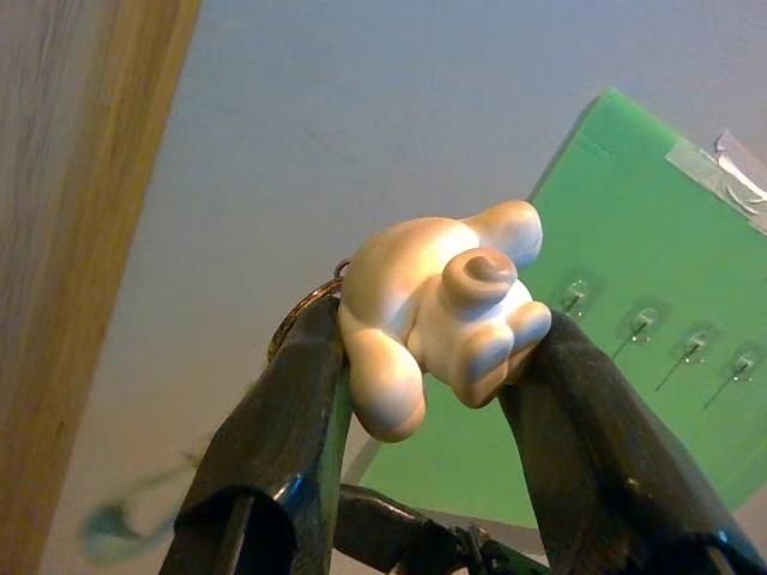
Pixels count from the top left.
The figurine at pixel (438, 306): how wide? 34 mm
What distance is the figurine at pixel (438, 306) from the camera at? 81 mm
